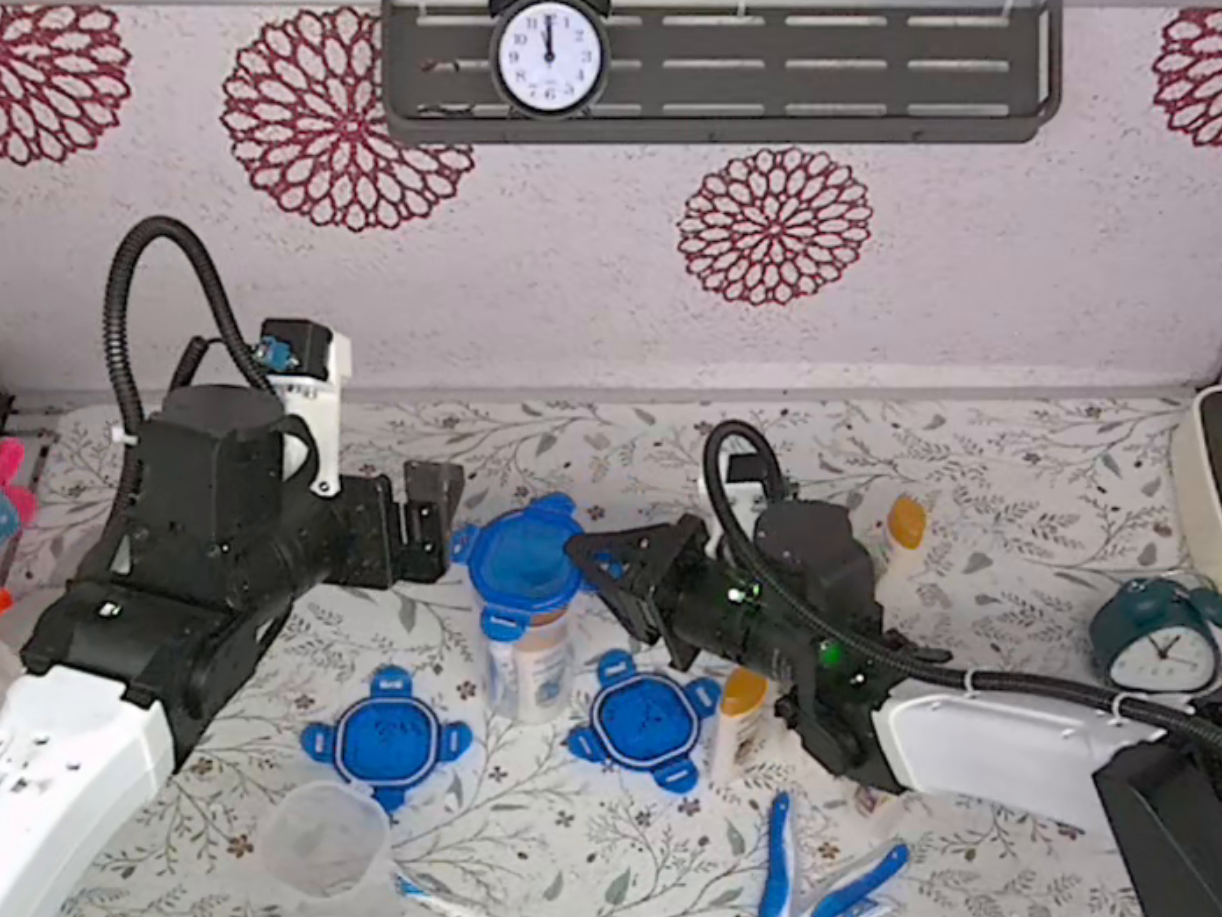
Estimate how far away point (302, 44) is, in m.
1.01
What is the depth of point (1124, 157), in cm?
109.4
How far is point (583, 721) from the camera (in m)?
1.02
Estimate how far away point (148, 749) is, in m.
0.54
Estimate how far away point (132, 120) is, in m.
1.05
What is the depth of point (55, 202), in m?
1.11
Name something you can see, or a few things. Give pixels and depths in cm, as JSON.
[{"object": "lower middle blue lid", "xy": [650, 722], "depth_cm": 102.0}, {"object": "teal alarm clock", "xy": [1159, 636], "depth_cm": 99.4}, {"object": "left blue container lid", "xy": [392, 742], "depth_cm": 101.2}, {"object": "black alarm clock on shelf", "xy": [550, 44], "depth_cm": 91.5}]
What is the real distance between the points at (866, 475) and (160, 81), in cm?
68.6
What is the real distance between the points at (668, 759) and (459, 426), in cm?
39.7
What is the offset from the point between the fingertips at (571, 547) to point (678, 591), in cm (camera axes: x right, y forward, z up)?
6.6, -7.9, -2.6
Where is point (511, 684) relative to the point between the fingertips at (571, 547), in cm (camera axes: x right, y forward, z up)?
-4.3, 6.9, -10.3
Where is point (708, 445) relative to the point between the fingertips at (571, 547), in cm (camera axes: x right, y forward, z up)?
8.1, -11.3, 6.4
